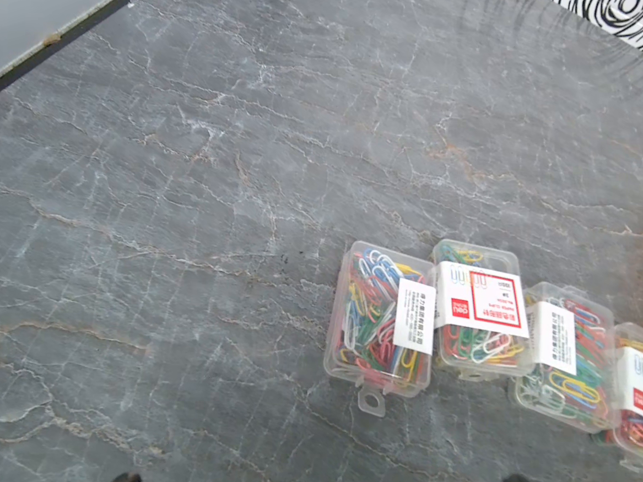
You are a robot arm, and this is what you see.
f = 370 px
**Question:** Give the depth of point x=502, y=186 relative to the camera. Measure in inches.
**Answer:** ~11 inches.

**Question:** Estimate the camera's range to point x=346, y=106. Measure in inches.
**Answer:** ~11 inches.

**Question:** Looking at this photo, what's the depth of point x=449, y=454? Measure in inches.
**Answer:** ~7 inches.

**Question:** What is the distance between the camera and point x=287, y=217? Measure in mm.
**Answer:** ~231 millimeters.

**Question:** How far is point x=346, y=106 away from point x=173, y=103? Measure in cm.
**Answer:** ~12 centimeters.

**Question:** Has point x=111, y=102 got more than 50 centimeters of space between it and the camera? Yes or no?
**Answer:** No.

